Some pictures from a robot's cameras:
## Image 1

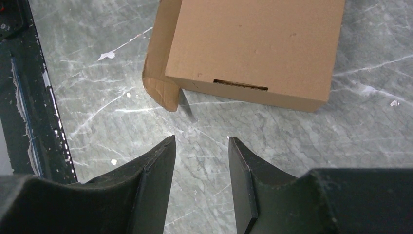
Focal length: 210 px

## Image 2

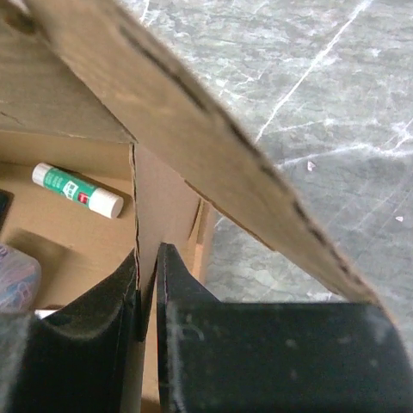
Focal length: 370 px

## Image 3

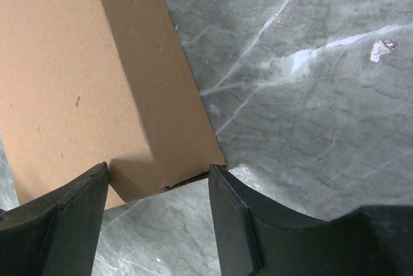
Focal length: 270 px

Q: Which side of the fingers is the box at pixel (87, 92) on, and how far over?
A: Around 40 millimeters left.
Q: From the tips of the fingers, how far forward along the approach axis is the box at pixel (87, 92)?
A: About 34 millimeters, forward only.
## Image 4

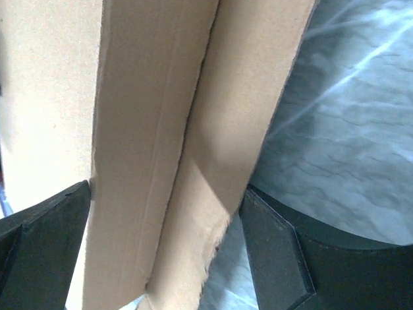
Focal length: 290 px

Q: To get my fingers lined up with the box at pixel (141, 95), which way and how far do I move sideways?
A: I'd say 10 millimeters left.
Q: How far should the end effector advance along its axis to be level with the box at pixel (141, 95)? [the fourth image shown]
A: 19 millimeters.
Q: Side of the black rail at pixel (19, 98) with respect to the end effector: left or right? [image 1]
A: Looks like left.
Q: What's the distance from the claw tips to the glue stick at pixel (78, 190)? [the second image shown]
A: Around 174 millimeters, I'd say.
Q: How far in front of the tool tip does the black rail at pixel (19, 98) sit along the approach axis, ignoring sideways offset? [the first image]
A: I'd say 189 millimeters.
